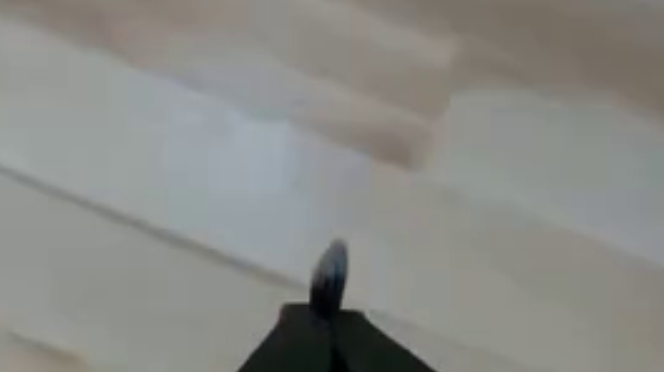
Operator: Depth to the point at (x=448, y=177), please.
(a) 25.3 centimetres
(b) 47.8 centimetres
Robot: a
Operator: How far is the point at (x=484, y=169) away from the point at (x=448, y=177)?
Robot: 1.1 centimetres
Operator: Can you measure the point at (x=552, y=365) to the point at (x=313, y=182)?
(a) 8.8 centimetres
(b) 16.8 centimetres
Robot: a
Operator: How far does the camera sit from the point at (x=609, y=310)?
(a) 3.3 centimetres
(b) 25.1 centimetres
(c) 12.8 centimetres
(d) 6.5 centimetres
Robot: b
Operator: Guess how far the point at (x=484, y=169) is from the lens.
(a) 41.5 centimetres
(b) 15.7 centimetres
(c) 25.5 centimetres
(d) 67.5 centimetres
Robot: c
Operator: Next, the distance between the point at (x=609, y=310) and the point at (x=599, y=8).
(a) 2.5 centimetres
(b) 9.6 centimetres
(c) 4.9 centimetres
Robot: b
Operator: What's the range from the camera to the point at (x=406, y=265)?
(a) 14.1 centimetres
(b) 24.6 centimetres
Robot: b
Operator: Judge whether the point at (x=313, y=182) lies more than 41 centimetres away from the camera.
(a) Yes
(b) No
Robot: b
